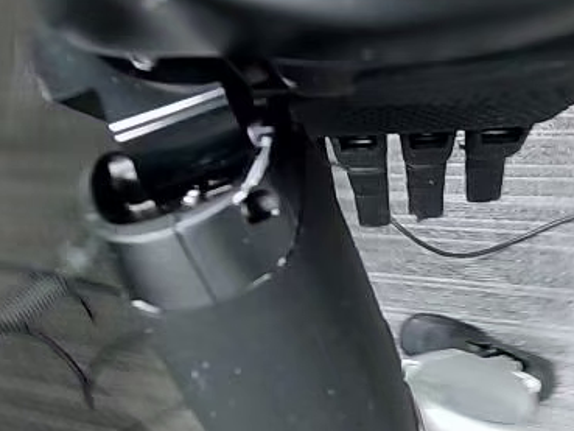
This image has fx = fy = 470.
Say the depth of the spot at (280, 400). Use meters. 0.077 m
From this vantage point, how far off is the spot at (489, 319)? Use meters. 0.540 m
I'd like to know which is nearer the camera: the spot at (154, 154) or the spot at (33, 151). The spot at (154, 154)
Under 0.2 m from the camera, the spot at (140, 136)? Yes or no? Yes
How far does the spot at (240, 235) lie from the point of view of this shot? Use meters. 0.066 m
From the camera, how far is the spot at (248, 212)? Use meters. 0.066 m
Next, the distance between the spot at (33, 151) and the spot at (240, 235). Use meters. 0.903 m
